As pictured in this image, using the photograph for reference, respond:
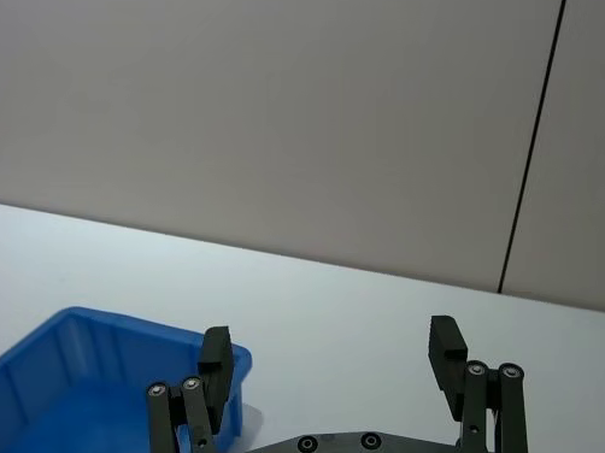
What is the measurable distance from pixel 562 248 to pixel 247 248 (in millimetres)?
383

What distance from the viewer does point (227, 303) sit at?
1.770 feet

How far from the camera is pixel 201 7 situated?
0.526 meters

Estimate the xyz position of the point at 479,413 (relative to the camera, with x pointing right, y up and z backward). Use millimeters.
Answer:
(49, -52, -130)

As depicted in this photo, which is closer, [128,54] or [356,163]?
[356,163]

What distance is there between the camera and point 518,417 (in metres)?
0.129

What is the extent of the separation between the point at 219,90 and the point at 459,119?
27.7cm

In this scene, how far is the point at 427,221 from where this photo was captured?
54.5cm

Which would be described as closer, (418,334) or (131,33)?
(418,334)

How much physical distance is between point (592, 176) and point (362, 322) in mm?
278

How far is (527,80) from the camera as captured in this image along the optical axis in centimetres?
44.7

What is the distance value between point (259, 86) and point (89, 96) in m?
0.246

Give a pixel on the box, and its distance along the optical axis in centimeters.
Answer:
(54, 406), 40.4 centimeters

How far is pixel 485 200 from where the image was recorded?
512 millimetres

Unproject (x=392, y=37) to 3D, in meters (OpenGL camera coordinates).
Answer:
(0.091, 0.192, -0.473)

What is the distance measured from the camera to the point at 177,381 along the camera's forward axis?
1.312ft

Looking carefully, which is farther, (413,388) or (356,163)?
(356,163)

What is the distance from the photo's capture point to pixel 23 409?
378 mm
